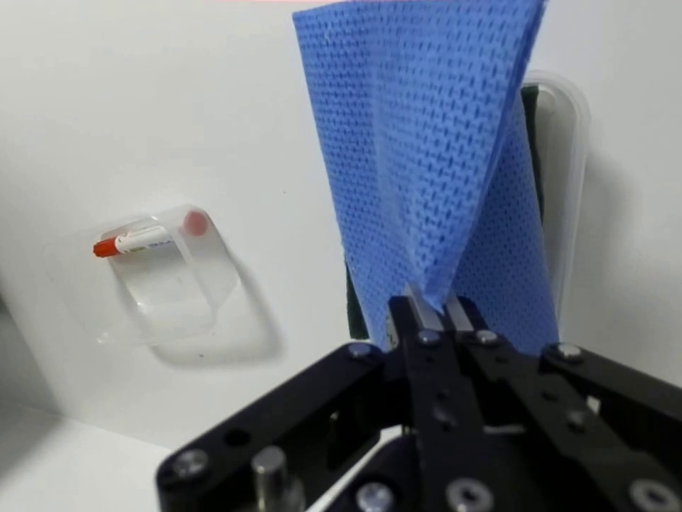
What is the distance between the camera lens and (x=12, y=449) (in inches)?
27.04

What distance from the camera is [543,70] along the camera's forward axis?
0.287 metres

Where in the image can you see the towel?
(418, 143)

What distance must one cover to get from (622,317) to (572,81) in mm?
156

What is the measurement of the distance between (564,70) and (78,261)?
472mm

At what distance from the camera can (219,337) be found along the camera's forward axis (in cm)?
50.7

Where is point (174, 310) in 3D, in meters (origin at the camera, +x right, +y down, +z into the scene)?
(-0.164, 0.053, 0.509)

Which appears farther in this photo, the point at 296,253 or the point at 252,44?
the point at 296,253

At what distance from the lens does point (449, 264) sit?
0.514 feet

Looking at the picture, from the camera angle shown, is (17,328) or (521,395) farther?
(17,328)

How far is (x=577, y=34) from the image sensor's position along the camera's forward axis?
0.273 m

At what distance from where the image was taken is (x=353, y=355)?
0.118 metres

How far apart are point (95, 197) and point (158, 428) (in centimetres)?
30.9

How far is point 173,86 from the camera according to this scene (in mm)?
386

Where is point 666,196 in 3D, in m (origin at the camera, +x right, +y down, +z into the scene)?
(0.184, -0.034, 0.294)

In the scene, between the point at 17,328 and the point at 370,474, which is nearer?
the point at 370,474

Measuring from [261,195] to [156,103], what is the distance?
0.106 metres

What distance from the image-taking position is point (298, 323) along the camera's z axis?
1.495 feet
